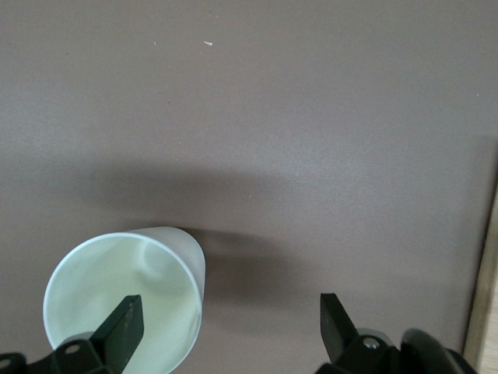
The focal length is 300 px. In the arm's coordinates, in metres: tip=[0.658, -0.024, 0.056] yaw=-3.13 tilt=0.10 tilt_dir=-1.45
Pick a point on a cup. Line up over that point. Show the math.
Cup: pixel (154, 262)
Where the gripper would land: (236, 267)
Offset right in the picture ≈ -0.060 m
Offset up in the picture ≈ 0.004 m
Picture right, in the arm's axes = (cos(yaw), sin(yaw)) = (cos(-3.13), sin(-3.13)) = (-1.000, -0.012)
Picture up, in the arm's axes = (-sin(yaw), cos(yaw)) = (0.012, -1.000)
Move = offset right * picture right + offset up * picture up = -0.060 * (-1.000, -0.012) + 0.004 * (0.012, -1.000) = (0.060, -0.003) m
Goal = tip + move = (0.658, -0.024) + (0.060, -0.003) = (0.718, -0.027) m
Distance to move = sqrt(0.060^2 + (-0.003)^2) = 0.060 m
Lined up already (within 0.02 m)? 0.060 >= 0.02, so no
